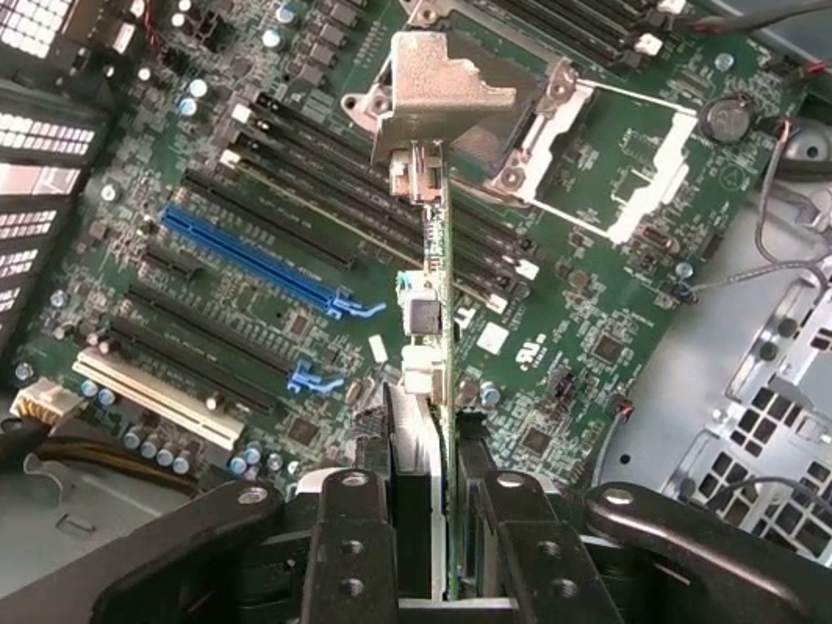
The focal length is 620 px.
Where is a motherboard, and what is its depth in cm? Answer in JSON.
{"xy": [221, 312], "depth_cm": 30.3}
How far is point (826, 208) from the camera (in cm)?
31.8
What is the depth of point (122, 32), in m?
0.27
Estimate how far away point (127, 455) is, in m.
0.30
